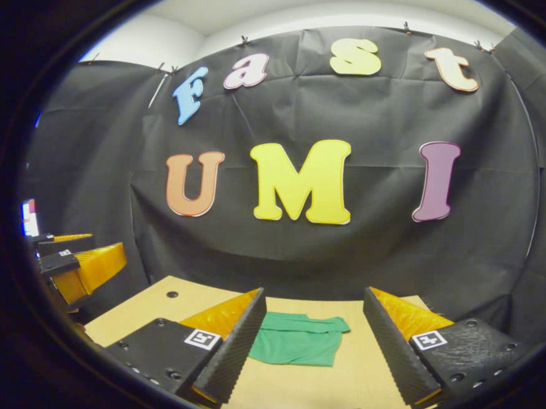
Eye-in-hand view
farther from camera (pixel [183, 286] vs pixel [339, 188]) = pixel [183, 286]
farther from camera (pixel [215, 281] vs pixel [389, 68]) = pixel [215, 281]
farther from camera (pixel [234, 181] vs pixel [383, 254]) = pixel [234, 181]
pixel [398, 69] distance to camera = 509 mm
